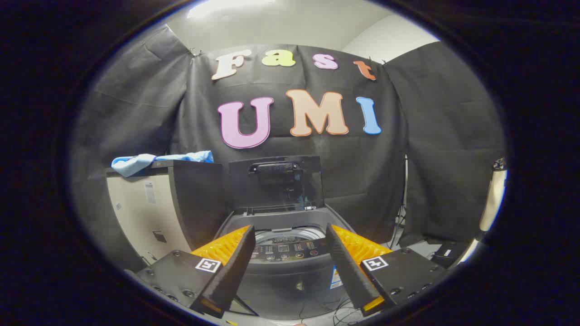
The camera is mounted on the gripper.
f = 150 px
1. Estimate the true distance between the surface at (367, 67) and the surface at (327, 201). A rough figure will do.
about 1.32 m
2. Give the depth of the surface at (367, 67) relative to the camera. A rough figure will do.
about 0.86 m
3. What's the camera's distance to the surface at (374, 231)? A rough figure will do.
about 0.89 m
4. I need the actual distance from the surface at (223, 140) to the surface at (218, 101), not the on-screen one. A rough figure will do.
about 0.29 m
